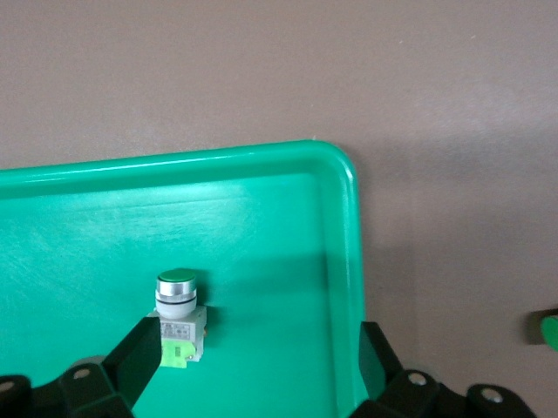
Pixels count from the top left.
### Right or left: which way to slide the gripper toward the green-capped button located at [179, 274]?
left

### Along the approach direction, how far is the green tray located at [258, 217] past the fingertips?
3 in

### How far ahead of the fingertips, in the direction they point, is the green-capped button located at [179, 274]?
3 in

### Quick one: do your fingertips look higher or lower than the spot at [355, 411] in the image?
higher

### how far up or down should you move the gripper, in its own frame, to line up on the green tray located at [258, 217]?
up by 2 in

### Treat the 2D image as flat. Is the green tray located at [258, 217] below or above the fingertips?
above

